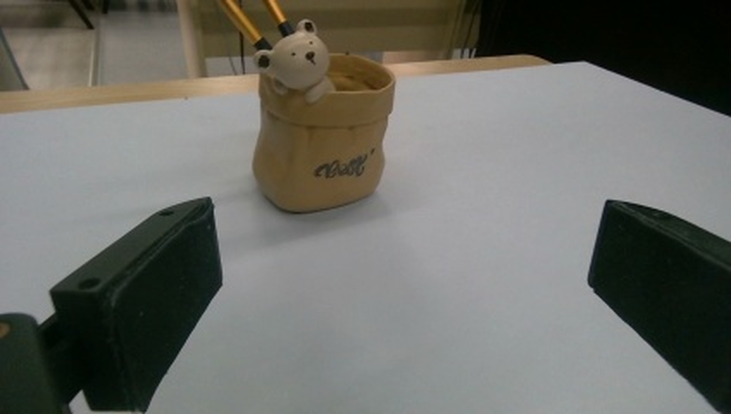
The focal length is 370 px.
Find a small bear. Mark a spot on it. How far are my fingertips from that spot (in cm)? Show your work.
Where the fingertips would meet: at (399, 228), depth ≈ 11.2 cm
Small bear: at (295, 62), depth ≈ 16.9 cm
Ahead = object depth - fingertip depth = 16.9 - 11.2 = 5.7 cm
Right of the fingertips ≈ -4.1 cm
Down from the fingertips ≈ -7.2 cm
Distance = √(ahead² + right² + down²) = √(5.7² + (-4.1)² + (-7.2)²) = 10.1 cm
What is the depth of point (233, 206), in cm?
22.8
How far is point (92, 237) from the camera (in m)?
0.20
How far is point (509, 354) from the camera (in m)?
0.17
